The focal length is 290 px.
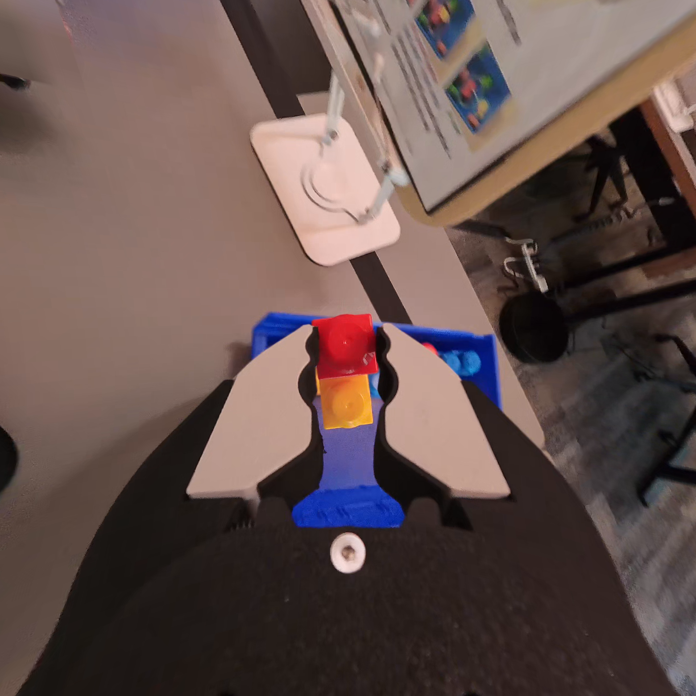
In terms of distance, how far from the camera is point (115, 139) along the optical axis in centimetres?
35.6

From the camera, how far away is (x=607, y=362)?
1.69 metres

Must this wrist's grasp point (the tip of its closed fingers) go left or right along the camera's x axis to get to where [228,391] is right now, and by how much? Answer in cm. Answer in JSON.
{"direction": "left", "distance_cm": 3.7}

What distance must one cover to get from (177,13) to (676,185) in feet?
4.92

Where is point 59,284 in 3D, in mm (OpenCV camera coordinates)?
(-311, -68, 314)

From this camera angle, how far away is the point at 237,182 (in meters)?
0.40

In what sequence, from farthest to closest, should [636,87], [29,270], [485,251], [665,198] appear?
[485,251] > [665,198] > [29,270] > [636,87]

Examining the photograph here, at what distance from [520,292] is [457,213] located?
1.54 m

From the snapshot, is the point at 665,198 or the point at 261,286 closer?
the point at 261,286

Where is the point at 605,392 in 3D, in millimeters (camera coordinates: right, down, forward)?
(1456, 251, 1648)

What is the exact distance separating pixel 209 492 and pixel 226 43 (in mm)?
618

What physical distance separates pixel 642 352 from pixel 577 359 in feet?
2.00

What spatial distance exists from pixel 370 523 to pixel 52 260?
439 millimetres

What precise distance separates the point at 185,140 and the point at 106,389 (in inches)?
13.00

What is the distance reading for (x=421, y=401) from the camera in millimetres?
86

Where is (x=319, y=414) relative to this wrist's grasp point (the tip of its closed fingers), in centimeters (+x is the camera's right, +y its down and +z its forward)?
(-3.7, 9.5, 23.2)

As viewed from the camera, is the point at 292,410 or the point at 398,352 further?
the point at 398,352

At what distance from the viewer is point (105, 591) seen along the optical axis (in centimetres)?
4.8

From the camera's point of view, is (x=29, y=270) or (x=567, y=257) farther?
(x=567, y=257)

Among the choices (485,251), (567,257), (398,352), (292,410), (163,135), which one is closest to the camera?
(292,410)

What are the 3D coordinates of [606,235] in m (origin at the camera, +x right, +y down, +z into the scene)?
(1.666, -0.726, 1.883)

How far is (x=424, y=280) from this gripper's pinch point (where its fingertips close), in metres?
0.37

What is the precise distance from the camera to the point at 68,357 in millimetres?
307

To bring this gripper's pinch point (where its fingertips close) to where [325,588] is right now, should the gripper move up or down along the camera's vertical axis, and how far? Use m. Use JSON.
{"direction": "down", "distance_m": 0.046}

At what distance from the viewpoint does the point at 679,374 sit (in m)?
1.91

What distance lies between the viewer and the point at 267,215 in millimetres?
406

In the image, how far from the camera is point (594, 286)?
1767 mm
